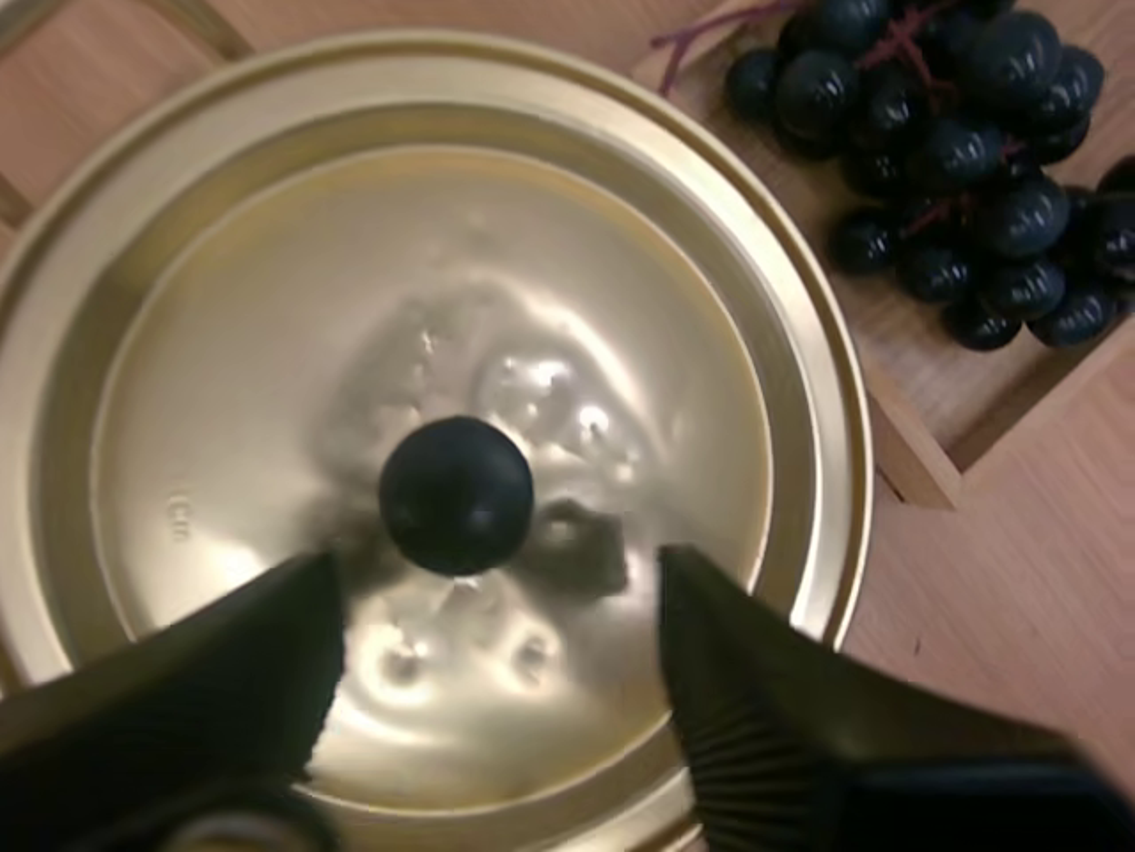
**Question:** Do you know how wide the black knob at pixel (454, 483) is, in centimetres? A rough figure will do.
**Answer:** My estimate is 3 centimetres.

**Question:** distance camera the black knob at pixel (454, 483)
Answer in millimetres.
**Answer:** 117 millimetres, roughly.

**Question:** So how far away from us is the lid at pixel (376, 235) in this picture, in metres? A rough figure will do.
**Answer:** The camera is 0.13 metres from the lid at pixel (376, 235).

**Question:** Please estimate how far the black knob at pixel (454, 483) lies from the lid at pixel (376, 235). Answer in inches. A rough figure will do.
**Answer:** I'd say 2 inches.

